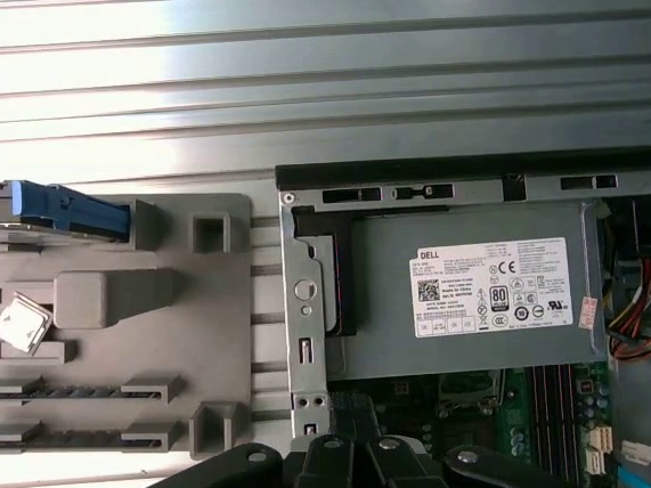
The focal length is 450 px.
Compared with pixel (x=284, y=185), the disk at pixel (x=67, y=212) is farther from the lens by four centimetres.
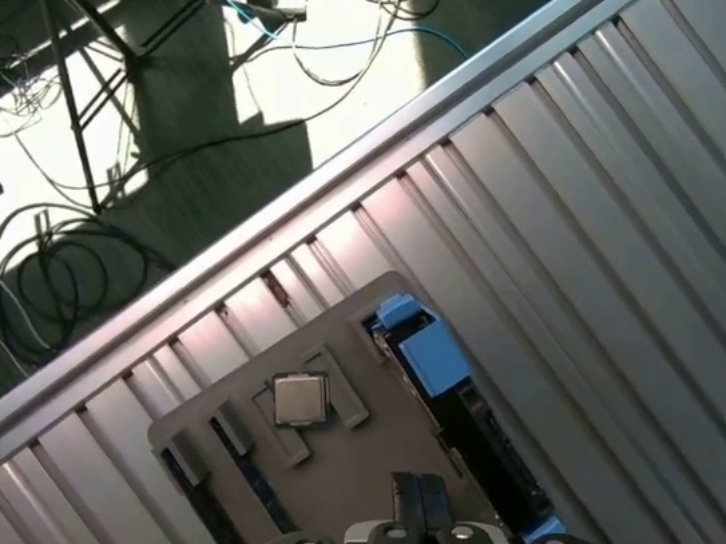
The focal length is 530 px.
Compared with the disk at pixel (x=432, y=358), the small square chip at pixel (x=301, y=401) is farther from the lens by fourteen centimetres.
